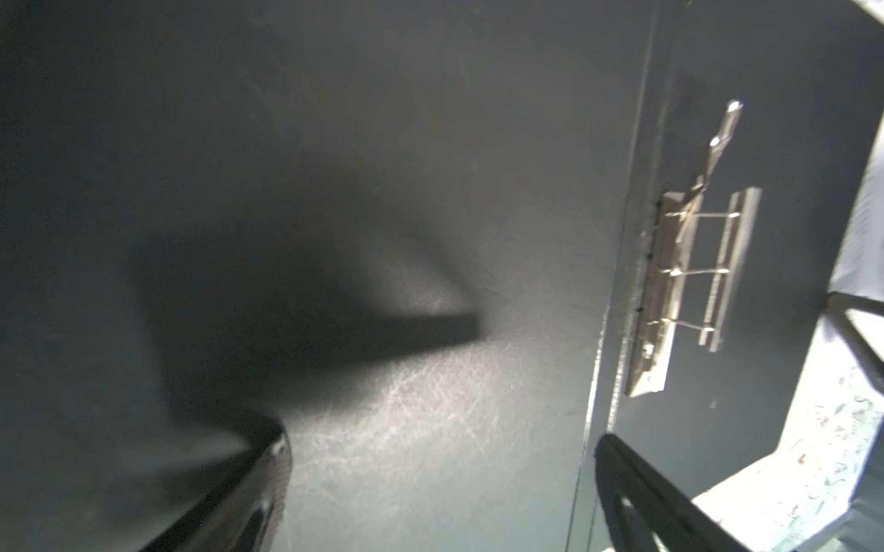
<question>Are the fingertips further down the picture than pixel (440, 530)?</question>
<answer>No.</answer>
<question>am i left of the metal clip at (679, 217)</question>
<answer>Yes</answer>
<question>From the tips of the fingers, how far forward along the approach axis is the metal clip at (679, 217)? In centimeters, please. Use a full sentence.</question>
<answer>The metal clip at (679, 217) lies ahead of the gripper tips, along the gripper axis, by 7.3 centimeters.</answer>
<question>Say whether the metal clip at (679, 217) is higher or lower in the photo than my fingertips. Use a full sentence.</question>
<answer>The metal clip at (679, 217) is higher in the photo.</answer>
